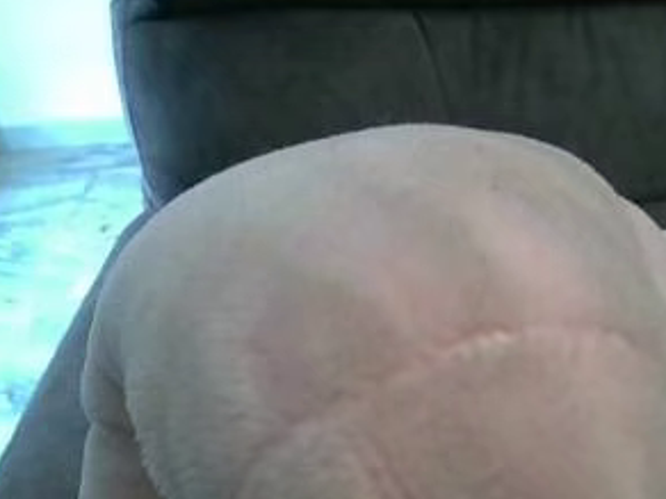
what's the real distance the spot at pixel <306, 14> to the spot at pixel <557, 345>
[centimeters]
83.7
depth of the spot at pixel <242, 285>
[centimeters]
6.5
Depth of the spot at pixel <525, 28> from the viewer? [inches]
34.4
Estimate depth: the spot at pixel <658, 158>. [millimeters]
872
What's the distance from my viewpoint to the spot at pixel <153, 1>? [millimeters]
877
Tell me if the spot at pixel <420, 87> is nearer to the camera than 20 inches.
no
